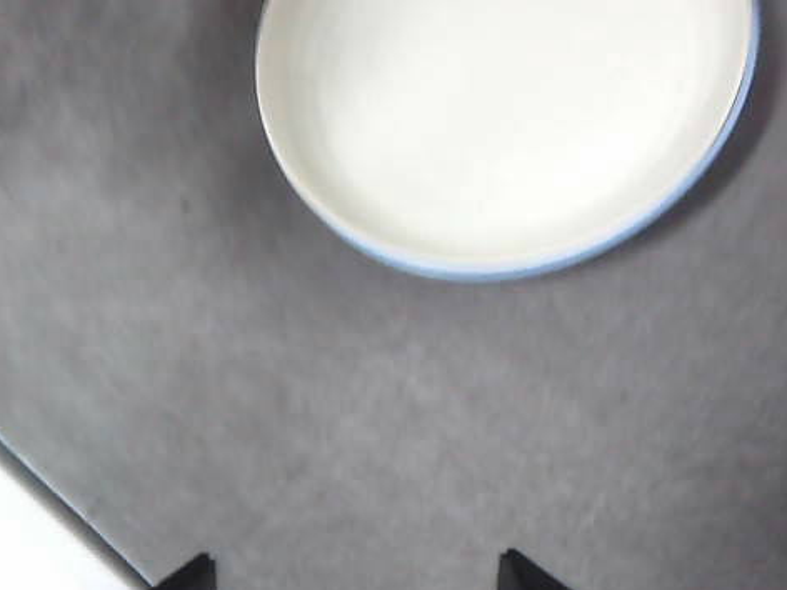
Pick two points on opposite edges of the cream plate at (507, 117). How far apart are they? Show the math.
Real span ~ 18.6 cm
Opposite edges: (269, 140), (726, 140)
Apparent span = 726 - 269 = 457 px
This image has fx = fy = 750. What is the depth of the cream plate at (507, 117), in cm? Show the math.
Distance = focal length * real span / apparent span = 750 * 18.6 / 457 = 30.5 cm
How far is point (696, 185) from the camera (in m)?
0.307
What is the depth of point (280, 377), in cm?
34.6
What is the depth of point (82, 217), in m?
0.398
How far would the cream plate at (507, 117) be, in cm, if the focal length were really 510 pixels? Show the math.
Distance = focal length * real span / apparent span = 510 * 18.6 / 457 = 20.8 cm
